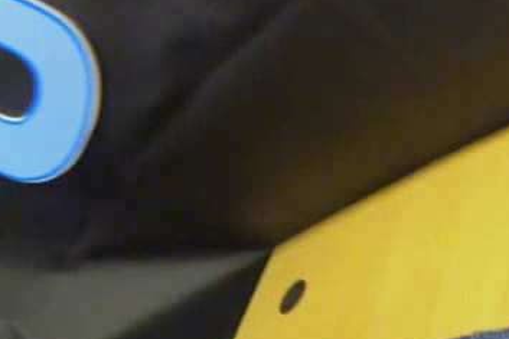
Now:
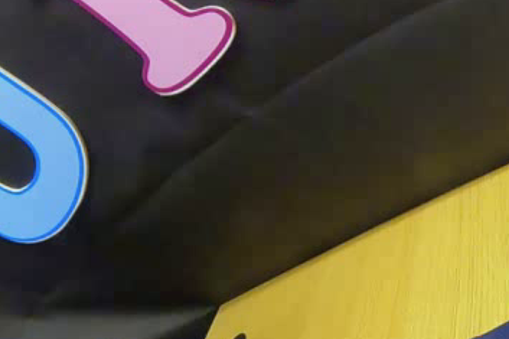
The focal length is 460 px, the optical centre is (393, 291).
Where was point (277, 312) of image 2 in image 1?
[345, 254]
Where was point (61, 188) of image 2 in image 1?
[69, 109]
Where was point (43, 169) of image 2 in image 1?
[47, 89]
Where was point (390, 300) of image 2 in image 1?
[505, 236]
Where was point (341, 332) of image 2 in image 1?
[432, 280]
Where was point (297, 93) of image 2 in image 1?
out of view
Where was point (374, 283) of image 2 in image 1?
[479, 214]
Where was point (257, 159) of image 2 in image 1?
[321, 50]
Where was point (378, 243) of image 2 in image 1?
[480, 164]
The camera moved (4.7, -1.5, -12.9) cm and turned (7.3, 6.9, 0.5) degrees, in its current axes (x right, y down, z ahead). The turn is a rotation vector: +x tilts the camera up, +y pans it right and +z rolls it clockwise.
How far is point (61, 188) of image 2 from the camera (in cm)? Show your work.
In image 1: (69, 109)
Lens distortion: too large to triangulate
Depth ≈ 45.2 cm
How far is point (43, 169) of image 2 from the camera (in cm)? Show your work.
In image 1: (47, 89)
Lens distortion: too large to triangulate
Depth ≈ 42.5 cm
